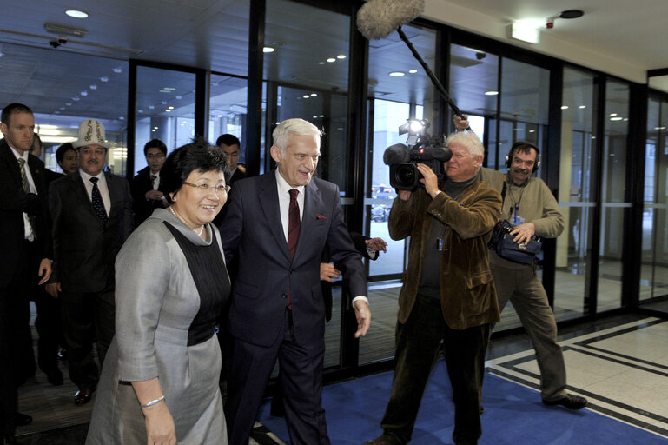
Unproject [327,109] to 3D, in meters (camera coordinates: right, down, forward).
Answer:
(-0.05, -0.83, 3.81)

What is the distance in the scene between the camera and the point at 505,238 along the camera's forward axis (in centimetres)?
314

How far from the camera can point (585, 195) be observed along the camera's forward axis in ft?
19.9

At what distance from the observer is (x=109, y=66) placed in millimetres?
7828

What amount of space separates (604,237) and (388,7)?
17.1 ft

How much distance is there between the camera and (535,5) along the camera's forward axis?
14.4 ft

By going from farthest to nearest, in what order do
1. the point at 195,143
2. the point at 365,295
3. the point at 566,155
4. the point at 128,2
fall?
1. the point at 566,155
2. the point at 128,2
3. the point at 365,295
4. the point at 195,143

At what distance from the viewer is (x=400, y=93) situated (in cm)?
443

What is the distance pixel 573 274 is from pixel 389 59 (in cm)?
362

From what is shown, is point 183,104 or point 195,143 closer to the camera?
point 195,143

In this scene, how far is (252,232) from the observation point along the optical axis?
221 cm

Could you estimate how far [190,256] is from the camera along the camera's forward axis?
1.61 metres

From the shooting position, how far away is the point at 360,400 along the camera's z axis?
11.8 ft

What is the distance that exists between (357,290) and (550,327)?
199cm

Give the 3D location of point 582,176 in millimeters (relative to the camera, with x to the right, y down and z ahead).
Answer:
(2908, -544, 6016)

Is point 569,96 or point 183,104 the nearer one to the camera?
point 569,96

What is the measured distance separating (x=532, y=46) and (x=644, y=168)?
273 cm

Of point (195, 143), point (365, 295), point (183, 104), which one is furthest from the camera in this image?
point (183, 104)

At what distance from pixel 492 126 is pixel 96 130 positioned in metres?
3.50

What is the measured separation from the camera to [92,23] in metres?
5.27

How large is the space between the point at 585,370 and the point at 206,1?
4.57 meters

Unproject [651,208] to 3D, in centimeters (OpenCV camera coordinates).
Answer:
(415, -19, 673)

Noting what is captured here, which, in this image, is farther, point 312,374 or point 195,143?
point 312,374
